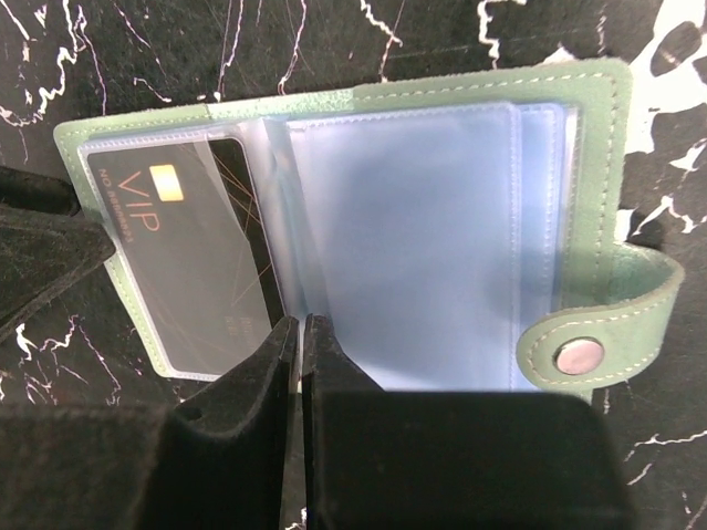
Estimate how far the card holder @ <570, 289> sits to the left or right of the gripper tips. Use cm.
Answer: 6.8 right
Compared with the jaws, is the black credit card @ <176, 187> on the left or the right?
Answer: left
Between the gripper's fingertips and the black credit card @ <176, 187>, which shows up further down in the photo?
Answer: The gripper's fingertips
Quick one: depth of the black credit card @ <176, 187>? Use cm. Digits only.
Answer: 14.1
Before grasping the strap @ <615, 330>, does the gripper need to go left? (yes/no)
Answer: No
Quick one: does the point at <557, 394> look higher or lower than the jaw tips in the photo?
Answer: Lower
